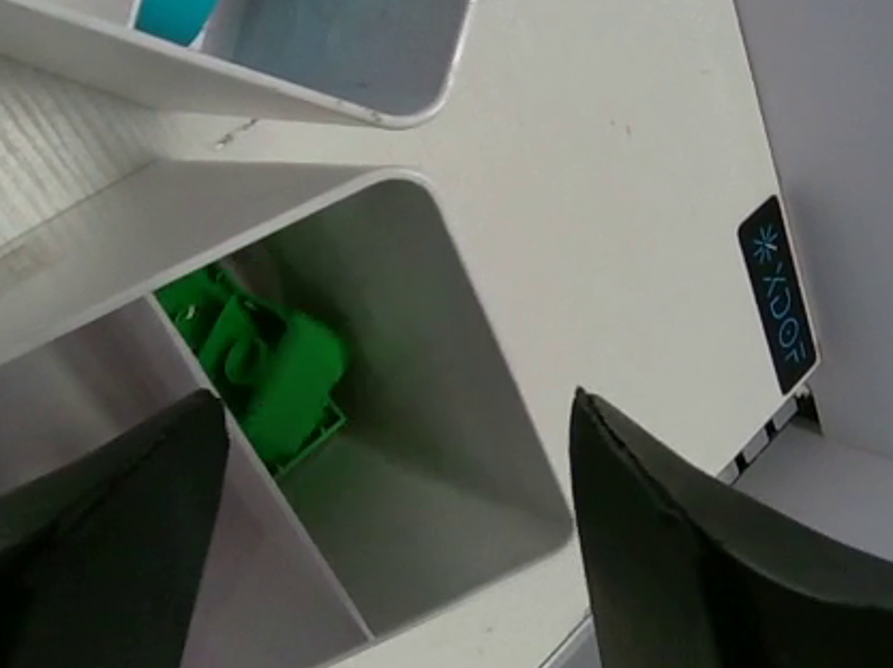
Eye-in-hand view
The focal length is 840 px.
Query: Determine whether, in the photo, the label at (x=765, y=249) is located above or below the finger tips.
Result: In the photo, the label at (x=765, y=249) is above the finger tips.
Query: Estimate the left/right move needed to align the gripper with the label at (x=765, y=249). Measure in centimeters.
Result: With respect to the gripper tips, the lateral displacement of the label at (x=765, y=249) is 17.3 cm to the right.
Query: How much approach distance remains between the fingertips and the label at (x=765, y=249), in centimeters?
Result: Only counting the approach direction, the label at (x=765, y=249) is forward of the fingertip plane by 21.1 cm.
